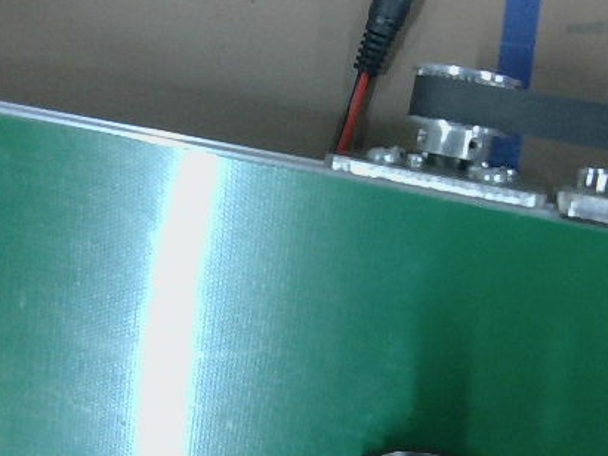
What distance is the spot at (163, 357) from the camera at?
approx. 0.168 m

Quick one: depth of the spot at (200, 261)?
approx. 0.162 m

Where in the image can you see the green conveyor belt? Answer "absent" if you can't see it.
(181, 367)

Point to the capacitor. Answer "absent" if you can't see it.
absent

